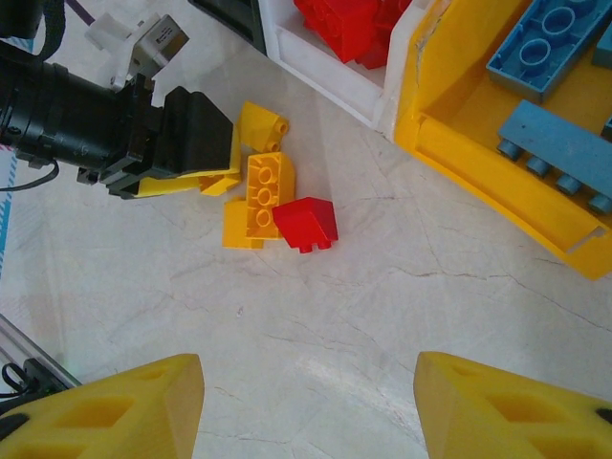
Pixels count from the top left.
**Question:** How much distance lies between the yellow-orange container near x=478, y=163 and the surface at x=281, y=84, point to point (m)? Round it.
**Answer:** about 0.18 metres

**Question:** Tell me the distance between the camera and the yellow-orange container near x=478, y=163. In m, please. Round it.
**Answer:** about 0.18 metres

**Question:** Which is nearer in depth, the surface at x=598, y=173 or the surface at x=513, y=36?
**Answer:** the surface at x=598, y=173

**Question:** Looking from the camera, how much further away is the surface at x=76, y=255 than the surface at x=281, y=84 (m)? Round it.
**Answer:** about 0.17 metres

